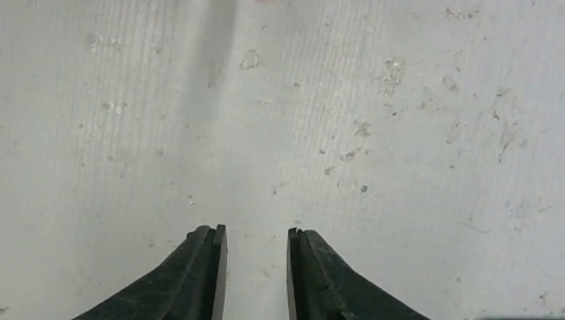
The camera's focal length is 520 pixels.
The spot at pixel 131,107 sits 11.1 inches from the camera.
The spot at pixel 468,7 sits 11.6 inches from the camera.
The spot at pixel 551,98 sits 11.8 inches from the camera.
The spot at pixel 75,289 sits 11.1 inches from the camera.
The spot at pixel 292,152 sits 11.4 inches from the camera.
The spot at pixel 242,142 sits 11.3 inches from the camera.
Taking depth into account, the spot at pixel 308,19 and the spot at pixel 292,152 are 2.9 inches apart.
